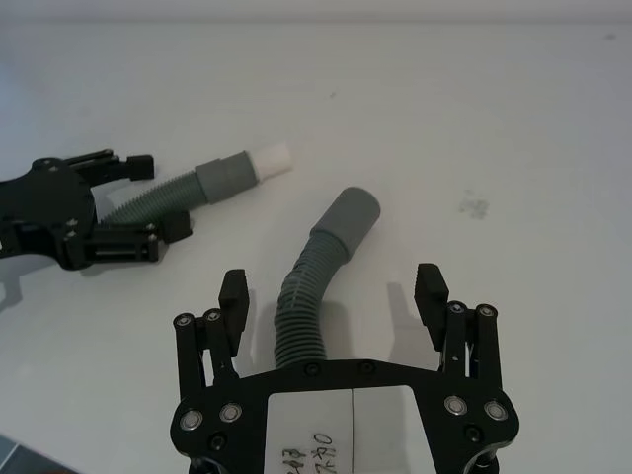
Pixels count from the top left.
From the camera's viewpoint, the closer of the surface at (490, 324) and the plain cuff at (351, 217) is the surface at (490, 324).
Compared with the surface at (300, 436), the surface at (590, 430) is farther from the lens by 2 inches.
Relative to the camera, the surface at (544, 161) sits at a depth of 10 inches.
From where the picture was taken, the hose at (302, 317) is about 6 inches away.
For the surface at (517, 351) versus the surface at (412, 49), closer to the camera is the surface at (517, 351).
